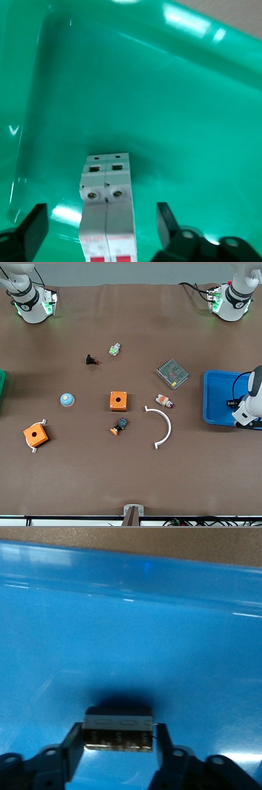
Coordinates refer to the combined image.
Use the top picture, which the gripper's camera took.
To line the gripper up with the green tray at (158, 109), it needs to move 4.3 cm to the right.
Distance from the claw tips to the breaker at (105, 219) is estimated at 3.0 cm.
